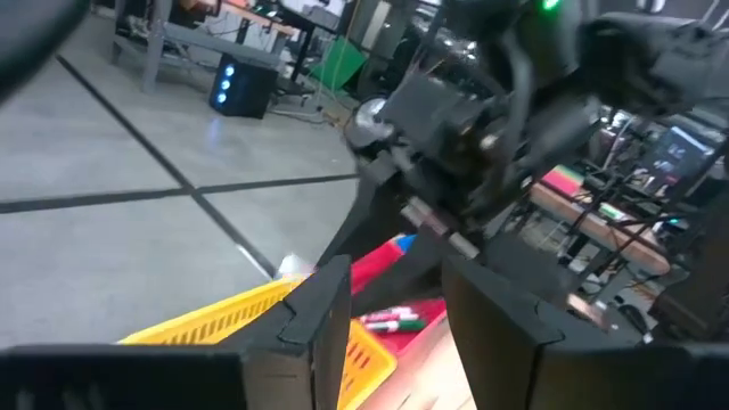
Measured from the camera, the yellow bin at 203,326 is 250mm away.
In the wrist camera frame, the gripper points at the yellow bin at 203,326 by going down.
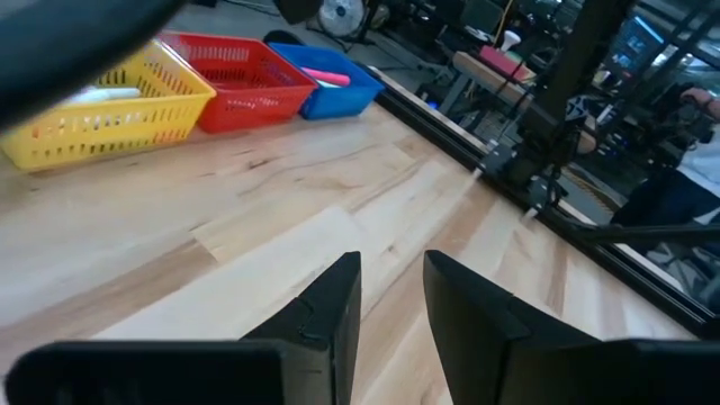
Measured from the camera, the yellow bin at 79,133 is 247mm away.
In the wrist camera frame, the gripper points at the yellow bin at 79,133 by going up.
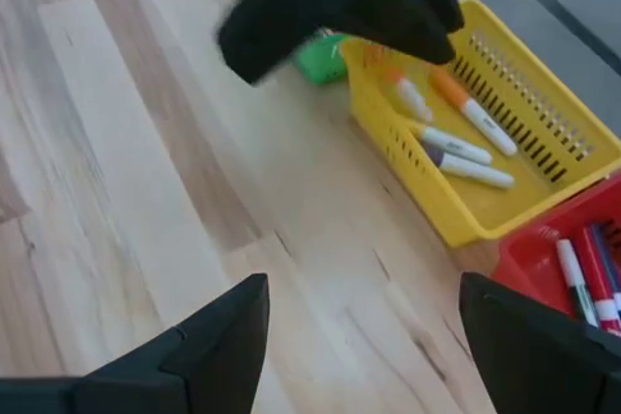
Measured from the camera, the orange marker at 444,81 is 316mm away.
In the wrist camera frame, the gripper points at the orange marker at 444,81 by going up.
